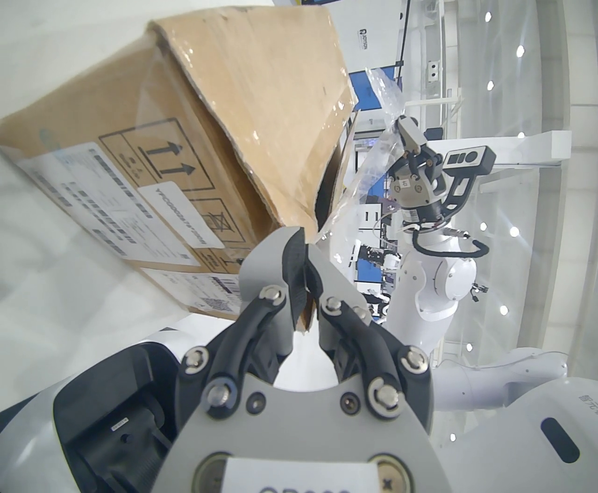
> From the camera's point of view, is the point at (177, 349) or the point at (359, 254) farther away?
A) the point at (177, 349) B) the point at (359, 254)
B
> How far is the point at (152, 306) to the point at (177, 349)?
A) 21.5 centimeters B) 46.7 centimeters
B
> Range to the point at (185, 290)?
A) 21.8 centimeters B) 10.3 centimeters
A
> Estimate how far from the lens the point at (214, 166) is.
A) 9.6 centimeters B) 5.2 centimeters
A
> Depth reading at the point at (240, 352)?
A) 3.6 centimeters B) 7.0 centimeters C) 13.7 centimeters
B
